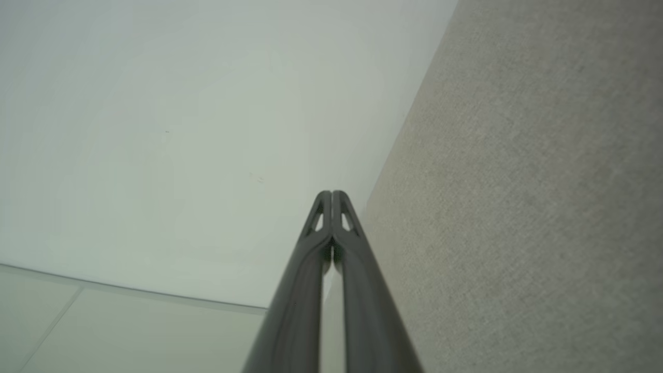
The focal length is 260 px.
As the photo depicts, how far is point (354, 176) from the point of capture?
0.693 metres

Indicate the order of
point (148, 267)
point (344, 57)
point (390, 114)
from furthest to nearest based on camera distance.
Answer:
point (148, 267) → point (390, 114) → point (344, 57)

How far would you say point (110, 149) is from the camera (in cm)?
66.0

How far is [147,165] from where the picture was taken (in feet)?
2.253

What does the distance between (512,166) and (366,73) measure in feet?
1.414

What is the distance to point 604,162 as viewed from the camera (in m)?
0.122

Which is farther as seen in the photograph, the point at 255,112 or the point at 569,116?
the point at 255,112

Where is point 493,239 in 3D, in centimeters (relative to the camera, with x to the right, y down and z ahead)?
(11.8, 4.0, 17.9)

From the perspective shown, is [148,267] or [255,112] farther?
[148,267]

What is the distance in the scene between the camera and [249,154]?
663 mm

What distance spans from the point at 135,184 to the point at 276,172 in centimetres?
42.2

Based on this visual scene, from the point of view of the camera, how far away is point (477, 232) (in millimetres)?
195

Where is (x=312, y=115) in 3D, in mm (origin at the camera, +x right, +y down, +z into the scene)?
(-43, -162, 598)

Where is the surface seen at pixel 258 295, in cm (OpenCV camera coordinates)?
(-29.9, 46.3, 104.3)

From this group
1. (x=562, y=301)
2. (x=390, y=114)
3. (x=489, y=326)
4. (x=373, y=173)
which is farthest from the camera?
(x=373, y=173)

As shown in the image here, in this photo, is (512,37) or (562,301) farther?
(512,37)

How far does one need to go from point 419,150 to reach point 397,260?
0.140 metres

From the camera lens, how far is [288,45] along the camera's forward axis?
0.514 metres

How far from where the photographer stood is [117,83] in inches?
22.09

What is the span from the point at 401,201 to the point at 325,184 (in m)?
0.388

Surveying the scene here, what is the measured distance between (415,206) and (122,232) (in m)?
0.991

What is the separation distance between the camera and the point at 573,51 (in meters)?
0.147

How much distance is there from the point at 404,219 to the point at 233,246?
0.727 metres
